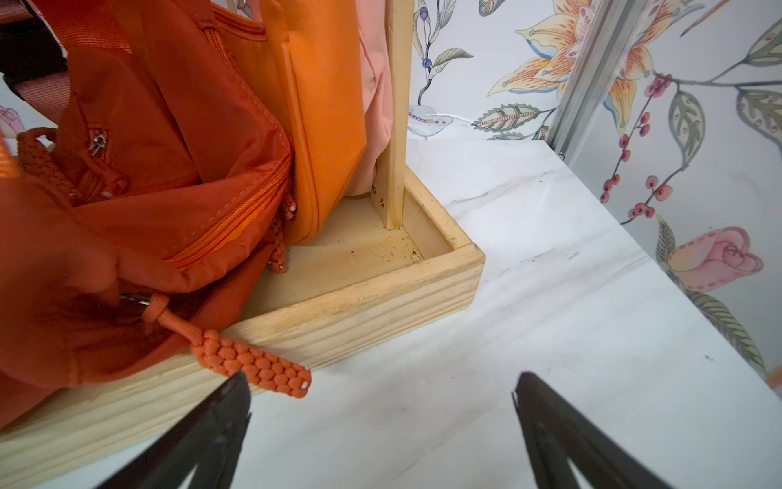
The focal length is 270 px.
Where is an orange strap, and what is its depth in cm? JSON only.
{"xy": [224, 355], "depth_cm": 12.3}
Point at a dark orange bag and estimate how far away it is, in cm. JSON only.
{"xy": [169, 177], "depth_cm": 21.7}
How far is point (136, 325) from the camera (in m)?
0.116
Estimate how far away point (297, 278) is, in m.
0.232
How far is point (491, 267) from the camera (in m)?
0.242
